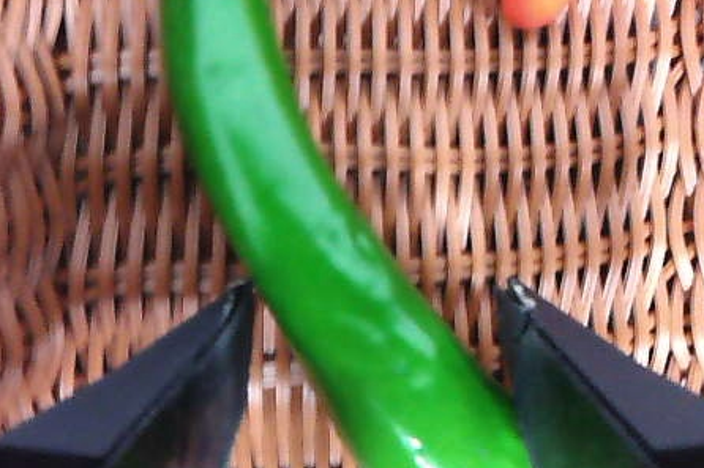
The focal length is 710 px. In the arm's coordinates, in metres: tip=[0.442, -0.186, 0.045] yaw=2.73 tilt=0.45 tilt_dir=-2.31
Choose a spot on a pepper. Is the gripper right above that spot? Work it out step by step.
Pepper: at (289, 207)
Going straight down, the gripper lands at: (377, 304)
Gap right in the image: about -0.017 m
Gap up in the image: about 0.018 m
Image right, in the arm's axes = (cos(yaw), sin(yaw)) = (cos(2.73), sin(2.73)) = (-0.916, 0.400)
Image up, in the arm's axes = (-sin(yaw), cos(yaw)) = (-0.400, -0.916)
Move = gap right * image right + gap up * image up = -0.017 * (-0.916, 0.400) + 0.018 * (-0.400, -0.916) = (0.008, -0.023) m
Target = tip + move = (0.442, -0.186) + (0.008, -0.023) = (0.450, -0.209) m
Length of the move = sqrt(0.008^2 + (-0.023)^2) = 0.024 m
Lined up (within 0.02 m)? 0.024 >= 0.02, so no
